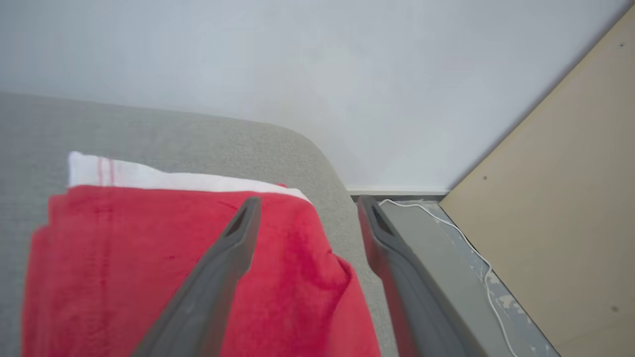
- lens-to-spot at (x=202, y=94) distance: 0.43 metres.
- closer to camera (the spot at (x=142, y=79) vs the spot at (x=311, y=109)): The spot at (x=142, y=79).
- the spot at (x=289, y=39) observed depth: 0.42 metres.
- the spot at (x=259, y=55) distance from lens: 0.42 metres.
